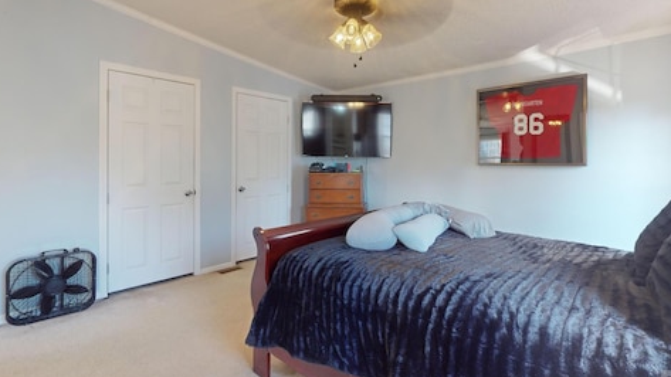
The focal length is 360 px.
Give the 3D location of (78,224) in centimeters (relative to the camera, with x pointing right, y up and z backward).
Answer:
(-218, -32, -314)

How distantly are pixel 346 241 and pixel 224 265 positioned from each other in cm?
260

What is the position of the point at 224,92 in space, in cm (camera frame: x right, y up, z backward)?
(-122, 106, -406)

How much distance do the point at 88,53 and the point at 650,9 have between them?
4344 mm

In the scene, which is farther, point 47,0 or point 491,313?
point 47,0

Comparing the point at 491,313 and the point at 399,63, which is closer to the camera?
the point at 491,313

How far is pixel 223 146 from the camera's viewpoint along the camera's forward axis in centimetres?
408

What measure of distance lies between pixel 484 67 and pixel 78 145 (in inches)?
153

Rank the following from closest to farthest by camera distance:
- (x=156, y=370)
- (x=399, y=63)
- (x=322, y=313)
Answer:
(x=322, y=313) → (x=156, y=370) → (x=399, y=63)

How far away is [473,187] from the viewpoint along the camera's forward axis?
3.83 meters

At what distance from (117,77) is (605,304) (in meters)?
3.84

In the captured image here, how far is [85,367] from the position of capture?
2118mm

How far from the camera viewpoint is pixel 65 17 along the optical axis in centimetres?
304

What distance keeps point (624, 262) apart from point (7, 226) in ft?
13.2

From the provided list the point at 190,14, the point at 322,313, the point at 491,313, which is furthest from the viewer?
the point at 190,14

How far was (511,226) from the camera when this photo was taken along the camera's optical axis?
356 centimetres

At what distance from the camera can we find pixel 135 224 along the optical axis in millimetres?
3469

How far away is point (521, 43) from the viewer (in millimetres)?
3120

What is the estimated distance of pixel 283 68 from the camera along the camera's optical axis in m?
4.46

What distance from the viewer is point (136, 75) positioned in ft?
11.2

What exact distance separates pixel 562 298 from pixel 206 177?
11.7 feet

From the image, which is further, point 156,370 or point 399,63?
point 399,63

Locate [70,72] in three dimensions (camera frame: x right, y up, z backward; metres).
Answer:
(-2.16, 0.94, -3.07)
